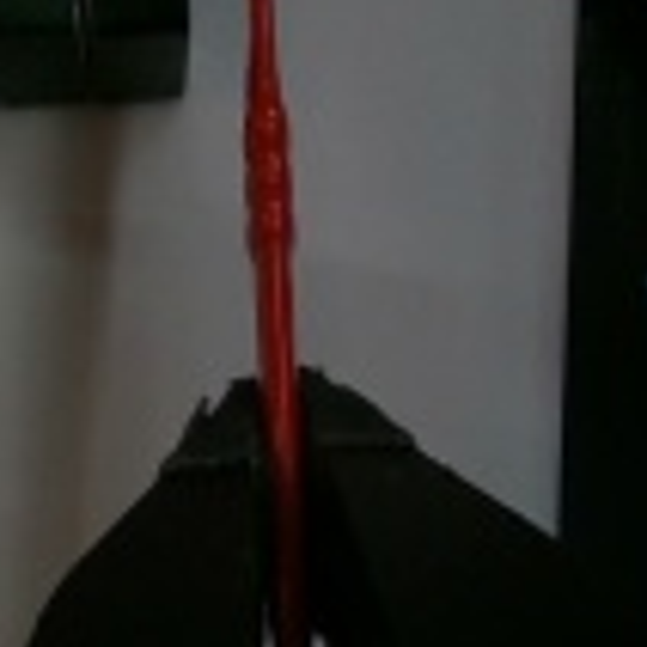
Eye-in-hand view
Can you tell how far the point at [338, 491] is from the camera?
Answer:
Roughly 102 mm
Pick the farther one: the point at [173, 27] or the point at [405, 485].
Answer:
The point at [173, 27]
200 mm — is the point at [473, 338] closer than that to the camera? (Y/N)
Answer:
N
Is the point at [302, 283] located more distant from the camera compared to the point at [405, 582]? (Y/N)
Answer:
Y
From the camera, how far is the point at [64, 76]?
Answer:
Roughly 210 mm
Between the point at [338, 491] and the point at [302, 283], what's the distance?
Answer:
Roughly 133 mm
